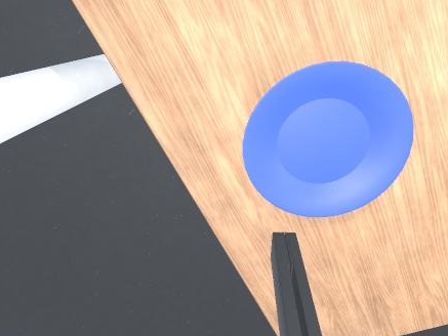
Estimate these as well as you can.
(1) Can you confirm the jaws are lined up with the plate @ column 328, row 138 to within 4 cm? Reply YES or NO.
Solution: NO
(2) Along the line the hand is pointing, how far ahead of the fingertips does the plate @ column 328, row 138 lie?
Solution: around 23.6 cm
